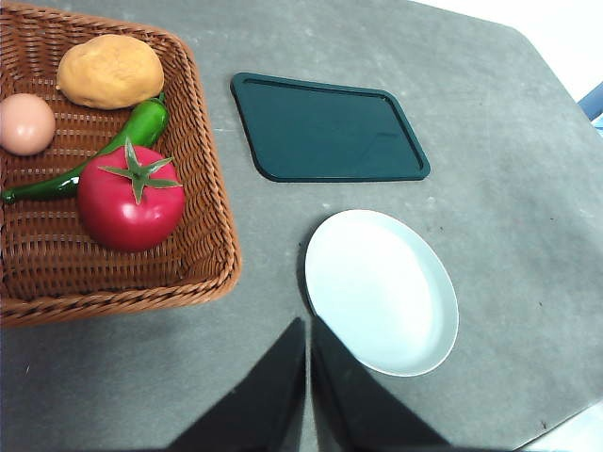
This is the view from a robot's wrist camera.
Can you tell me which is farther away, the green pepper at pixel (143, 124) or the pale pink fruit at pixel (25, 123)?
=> The green pepper
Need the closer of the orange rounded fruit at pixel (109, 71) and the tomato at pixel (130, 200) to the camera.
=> The tomato
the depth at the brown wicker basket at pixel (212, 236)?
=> 35.8 cm
